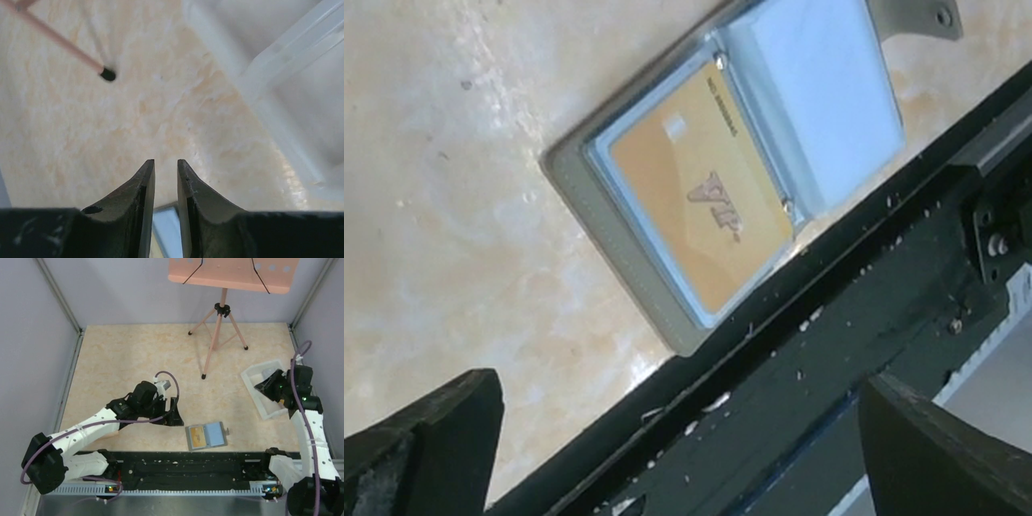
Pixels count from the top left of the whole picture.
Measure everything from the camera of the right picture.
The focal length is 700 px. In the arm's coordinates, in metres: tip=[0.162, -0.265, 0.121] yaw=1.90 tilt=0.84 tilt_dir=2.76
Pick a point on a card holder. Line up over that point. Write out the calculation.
Card holder: pixel (737, 158)
Spot straight below the gripper: (482, 289)
Offset right in the image ~ 0.101 m
Offset up in the image ~ 0.041 m
Image right, in the arm's axes = (cos(yaw), sin(yaw)) = (cos(1.90), sin(1.90)) = (-0.323, 0.946)
Image up, in the arm's axes = (-sin(yaw), cos(yaw)) = (-0.946, -0.323)
Move = offset right * image right + offset up * image up = 0.101 * (-0.323, 0.946) + 0.041 * (-0.946, -0.323) = (-0.071, 0.082) m
New position = tip + move = (0.162, -0.265) + (-0.071, 0.082) = (0.091, -0.183) m
Length of the move = sqrt((-0.071)**2 + 0.082**2) = 0.108 m
Already lined up (within 0.02 m)? 0.108 >= 0.02, so no
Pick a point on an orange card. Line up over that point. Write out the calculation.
Orange card: pixel (697, 195)
Spot straight below the gripper: (482, 289)
Offset right in the image ~ 0.082 m
Offset up in the image ~ 0.027 m
Image right, in the arm's axes = (cos(yaw), sin(yaw)) = (cos(1.90), sin(1.90)) = (-0.323, 0.946)
Image up, in the arm's axes = (-sin(yaw), cos(yaw)) = (-0.946, -0.323)
Move = offset right * image right + offset up * image up = 0.082 * (-0.323, 0.946) + 0.027 * (-0.946, -0.323) = (-0.052, 0.069) m
New position = tip + move = (0.162, -0.265) + (-0.052, 0.069) = (0.110, -0.196) m
Length of the move = sqrt((-0.052)**2 + 0.069**2) = 0.086 m
Already lined up (within 0.02 m)? 0.086 >= 0.02, so no
